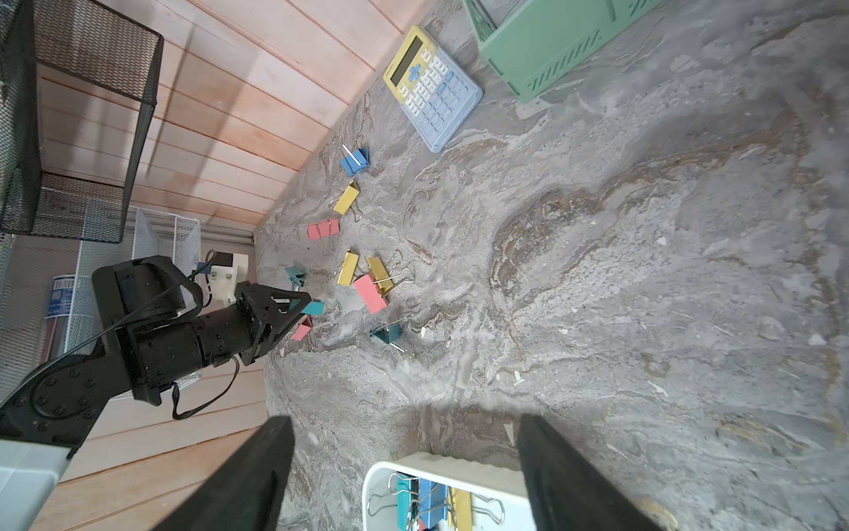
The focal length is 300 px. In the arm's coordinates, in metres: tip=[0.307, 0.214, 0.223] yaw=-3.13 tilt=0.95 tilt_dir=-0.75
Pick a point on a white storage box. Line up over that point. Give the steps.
White storage box: pixel (381, 473)
Going straight down, the gripper lands at: (591, 356)
Gap right in the image ≈ -0.188 m
Gap up in the image ≈ -0.128 m
Image right, in the arm's axes = (cos(yaw), sin(yaw)) = (cos(-3.13), sin(-3.13)) = (-1.000, -0.012)
Image up, in the arm's axes = (-sin(yaw), cos(yaw)) = (0.012, -1.000)
Move = gap right · image right + gap up · image up = -0.188 · (-1.000, -0.012) + (-0.128) · (0.012, -1.000) = (0.186, 0.130) m
New position = tip + move = (0.307, 0.214) + (0.186, 0.130) = (0.493, 0.344) m
Distance to move = √(0.186² + 0.130²) = 0.227 m
Lined up already (within 0.02 m)? 0.227 ≥ 0.02, so no
